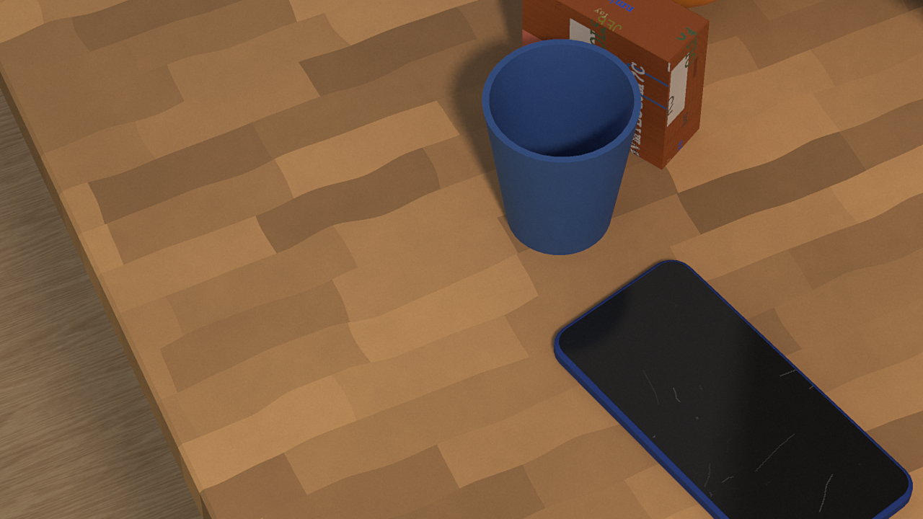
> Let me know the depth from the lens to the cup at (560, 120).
114.1 cm
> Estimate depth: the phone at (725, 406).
108.4 cm
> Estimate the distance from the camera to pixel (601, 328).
110.8 cm
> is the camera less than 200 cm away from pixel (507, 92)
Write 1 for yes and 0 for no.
1
